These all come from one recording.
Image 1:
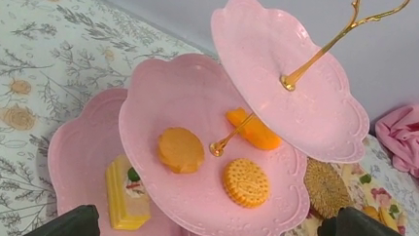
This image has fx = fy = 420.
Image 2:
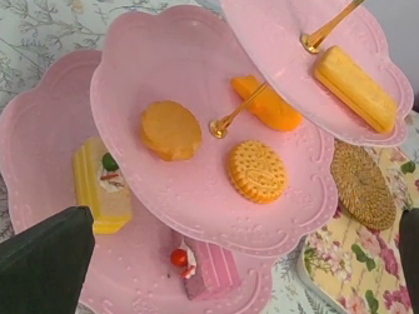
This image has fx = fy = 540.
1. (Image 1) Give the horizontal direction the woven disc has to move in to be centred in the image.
Left
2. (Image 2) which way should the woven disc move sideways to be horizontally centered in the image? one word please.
Left
